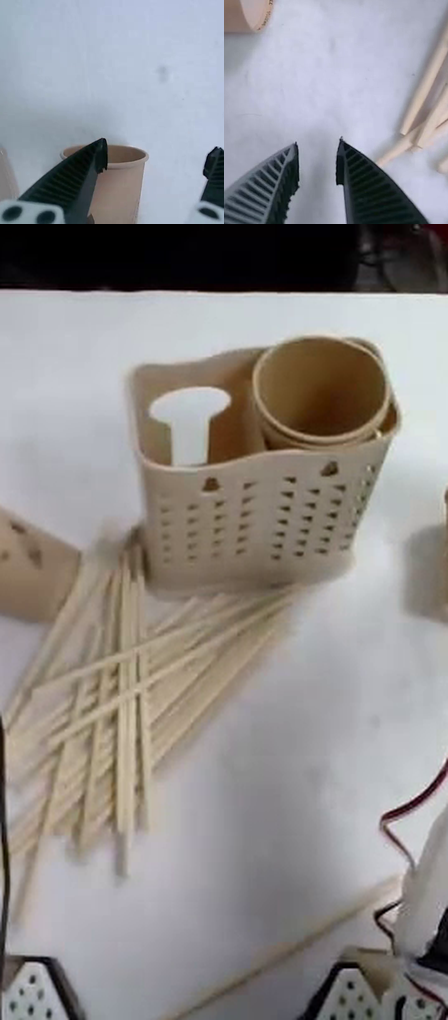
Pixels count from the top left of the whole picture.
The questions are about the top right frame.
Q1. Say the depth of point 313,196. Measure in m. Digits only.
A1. 0.151

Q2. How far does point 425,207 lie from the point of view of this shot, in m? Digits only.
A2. 0.143

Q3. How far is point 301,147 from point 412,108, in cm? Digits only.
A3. 6.2

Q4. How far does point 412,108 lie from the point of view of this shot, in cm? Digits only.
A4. 14.5

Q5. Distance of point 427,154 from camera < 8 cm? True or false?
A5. false

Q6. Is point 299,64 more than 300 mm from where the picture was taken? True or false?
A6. false

